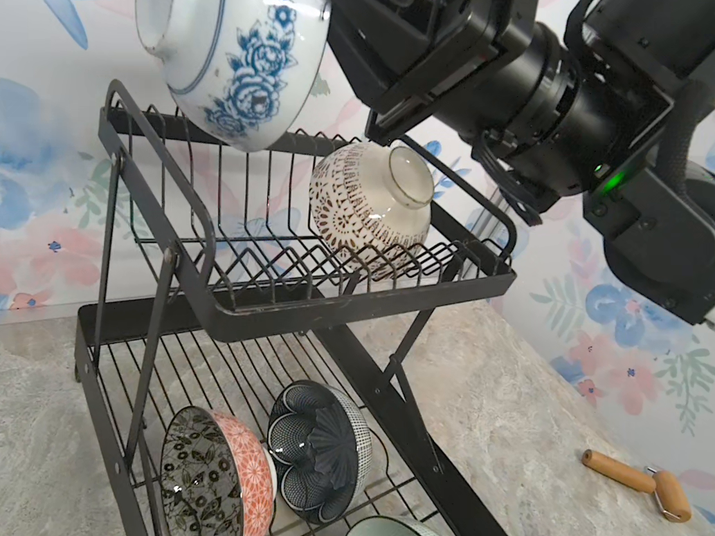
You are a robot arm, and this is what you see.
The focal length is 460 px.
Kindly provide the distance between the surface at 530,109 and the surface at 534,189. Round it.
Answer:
5 cm
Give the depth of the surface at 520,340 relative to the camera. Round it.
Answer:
84 cm
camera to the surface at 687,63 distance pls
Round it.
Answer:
23 cm
